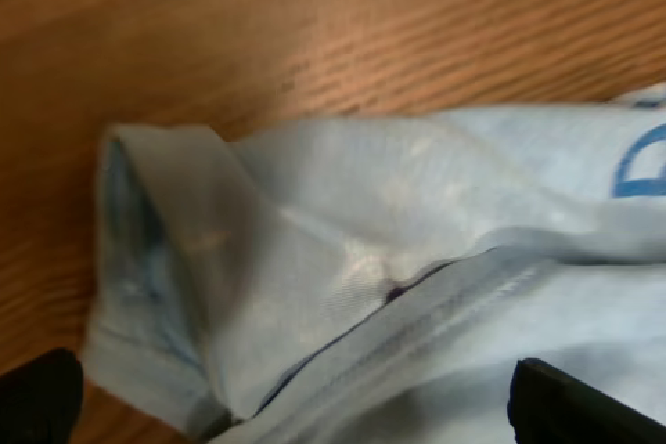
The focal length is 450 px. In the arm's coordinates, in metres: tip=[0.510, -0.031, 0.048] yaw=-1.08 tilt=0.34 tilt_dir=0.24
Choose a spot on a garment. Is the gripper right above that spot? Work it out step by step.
Garment: pixel (284, 234)
Going straight down, the gripper lands at: (286, 322)
Offset right in the picture ~ -0.001 m
Offset up in the picture ~ 0.024 m
Picture right, in the arm's axes = (cos(yaw), sin(yaw)) = (cos(-1.08), sin(-1.08)) = (0.471, -0.882)
Picture up, in the arm's axes = (-sin(yaw), cos(yaw)) = (0.882, 0.471)
Move = offset right * picture right + offset up * picture up = -0.001 * (0.471, -0.882) + 0.024 * (0.882, 0.471) = (0.021, 0.012) m
Goal = tip + move = (0.510, -0.031) + (0.021, 0.012) = (0.531, -0.019) m
Length of the move = sqrt(0.021**2 + 0.012**2) = 0.024 m
Lined up (within 0.02 m)? 0.024 >= 0.02, so no
